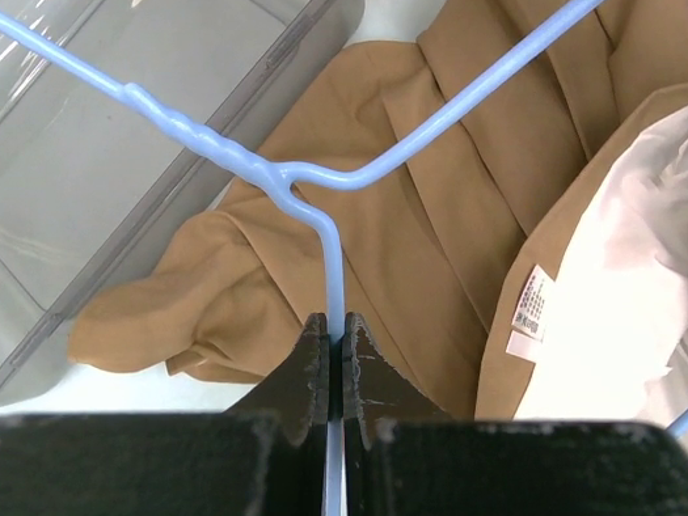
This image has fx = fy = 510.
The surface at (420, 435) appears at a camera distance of three centimetres.
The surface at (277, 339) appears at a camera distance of thirty-one centimetres.
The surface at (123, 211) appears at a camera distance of thirty-nine centimetres.
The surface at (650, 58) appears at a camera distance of twenty-nine centimetres.
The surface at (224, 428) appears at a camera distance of three centimetres.
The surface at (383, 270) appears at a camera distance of thirty-one centimetres.
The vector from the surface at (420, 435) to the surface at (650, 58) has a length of thirty-three centimetres.
